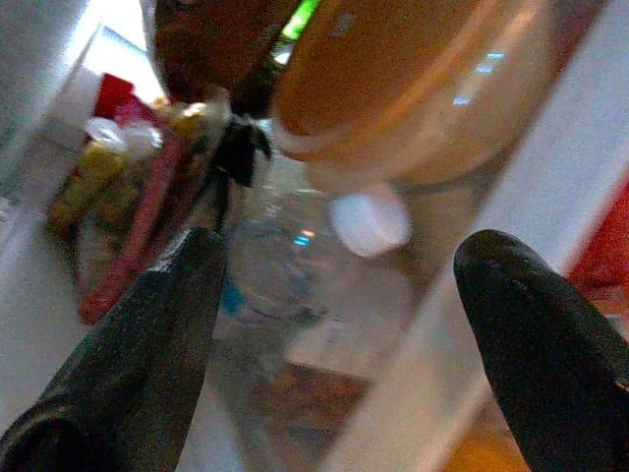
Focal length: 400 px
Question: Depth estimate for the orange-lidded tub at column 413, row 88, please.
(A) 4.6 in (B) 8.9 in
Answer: A

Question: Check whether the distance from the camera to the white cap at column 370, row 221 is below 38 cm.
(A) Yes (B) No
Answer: A

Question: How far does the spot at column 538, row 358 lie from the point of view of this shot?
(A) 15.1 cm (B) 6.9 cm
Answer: B

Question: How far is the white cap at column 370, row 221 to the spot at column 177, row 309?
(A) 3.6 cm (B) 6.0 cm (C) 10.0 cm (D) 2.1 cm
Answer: C

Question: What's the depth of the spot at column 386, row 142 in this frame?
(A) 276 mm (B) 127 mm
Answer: B

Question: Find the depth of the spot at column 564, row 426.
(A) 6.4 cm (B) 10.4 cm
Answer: A

